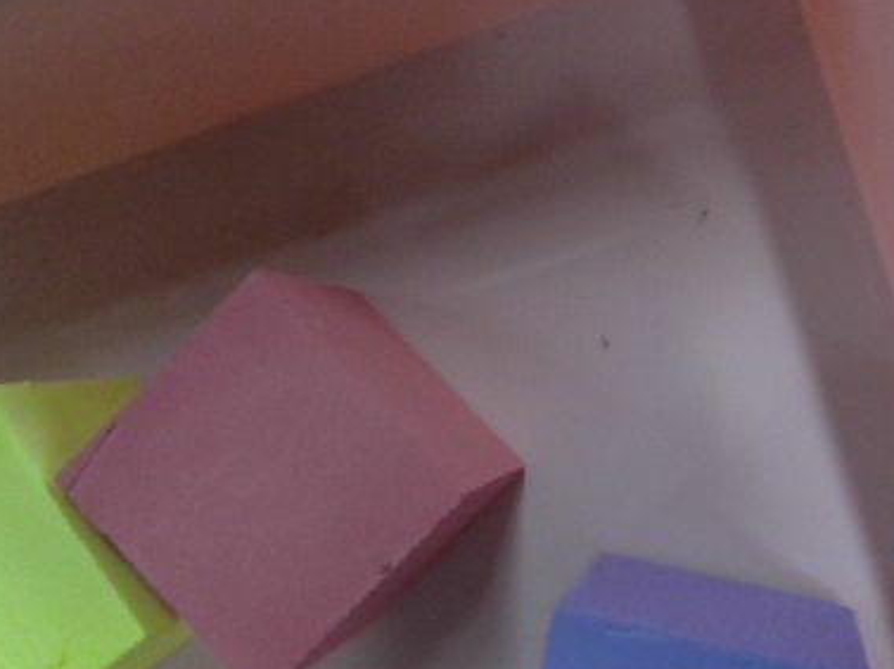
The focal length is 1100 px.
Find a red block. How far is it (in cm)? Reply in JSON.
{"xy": [295, 466], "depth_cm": 21.6}
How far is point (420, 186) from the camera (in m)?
0.277
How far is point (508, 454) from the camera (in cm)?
26.7
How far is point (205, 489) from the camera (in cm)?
21.9
